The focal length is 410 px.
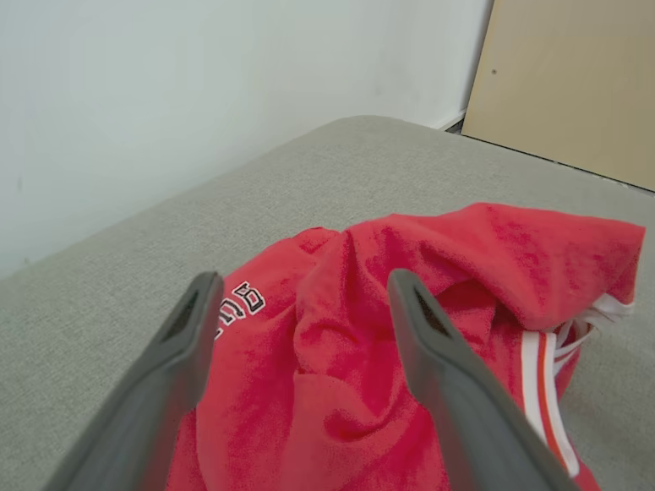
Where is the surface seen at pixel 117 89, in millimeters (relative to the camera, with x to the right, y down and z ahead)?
(-253, -190, 481)

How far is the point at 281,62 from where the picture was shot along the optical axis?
2.226 feet

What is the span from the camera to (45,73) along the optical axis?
412 millimetres

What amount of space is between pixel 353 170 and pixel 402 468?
0.366 meters

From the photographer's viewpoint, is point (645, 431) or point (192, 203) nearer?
point (645, 431)

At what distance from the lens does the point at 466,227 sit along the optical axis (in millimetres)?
199

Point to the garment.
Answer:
[336,402]

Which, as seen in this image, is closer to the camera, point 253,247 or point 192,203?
point 253,247

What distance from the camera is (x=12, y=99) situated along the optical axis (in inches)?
15.59

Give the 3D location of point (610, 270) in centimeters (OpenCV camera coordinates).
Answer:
(13.4, 1.2, 20.2)

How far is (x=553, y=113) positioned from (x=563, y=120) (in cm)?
3.4

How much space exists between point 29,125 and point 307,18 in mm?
466

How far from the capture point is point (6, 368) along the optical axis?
0.227 meters

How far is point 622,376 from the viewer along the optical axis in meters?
0.271

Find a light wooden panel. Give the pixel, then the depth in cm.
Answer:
(642, 54), 105.0 cm

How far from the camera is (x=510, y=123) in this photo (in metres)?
1.302

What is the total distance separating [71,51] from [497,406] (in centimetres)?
52.6

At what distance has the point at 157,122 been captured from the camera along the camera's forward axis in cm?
53.9

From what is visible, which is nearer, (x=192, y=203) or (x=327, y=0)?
(x=192, y=203)
